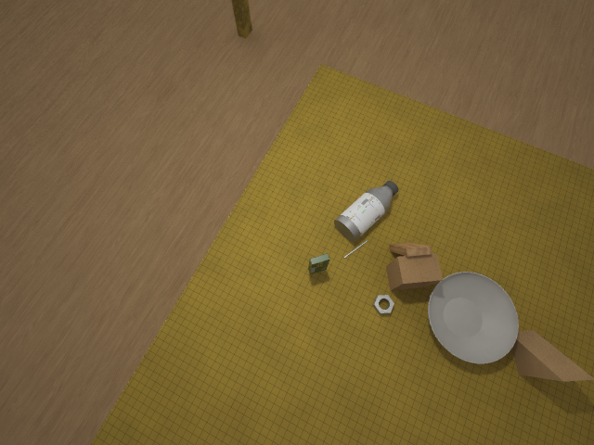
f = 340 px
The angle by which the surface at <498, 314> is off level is 38 deg.
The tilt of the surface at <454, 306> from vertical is 90 deg.
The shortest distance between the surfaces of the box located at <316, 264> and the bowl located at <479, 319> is 19 cm.
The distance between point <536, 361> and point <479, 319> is 10 cm.
